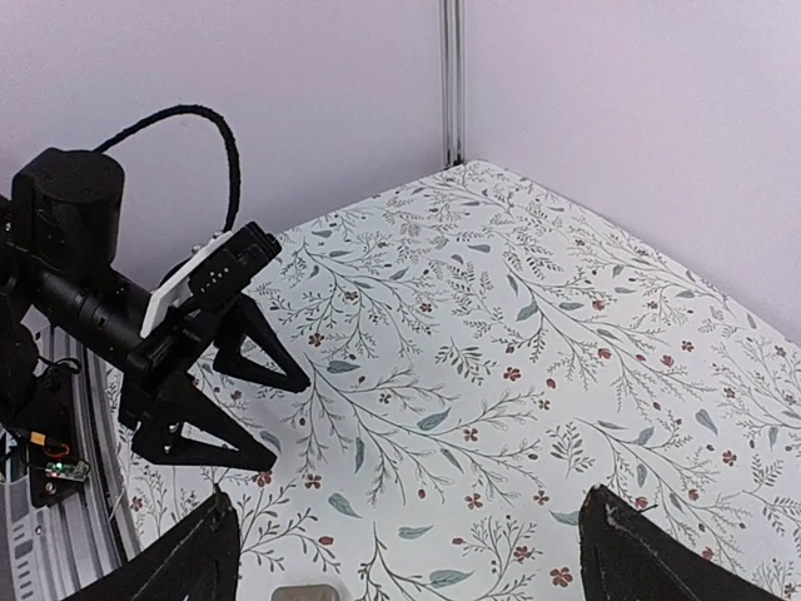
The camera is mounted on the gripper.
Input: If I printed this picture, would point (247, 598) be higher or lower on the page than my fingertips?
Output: Lower
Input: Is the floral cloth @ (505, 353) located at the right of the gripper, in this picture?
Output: Yes
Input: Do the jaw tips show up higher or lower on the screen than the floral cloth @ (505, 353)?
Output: Lower
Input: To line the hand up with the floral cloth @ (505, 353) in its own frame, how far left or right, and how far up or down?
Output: 10.3 cm to the right; 14.3 cm down
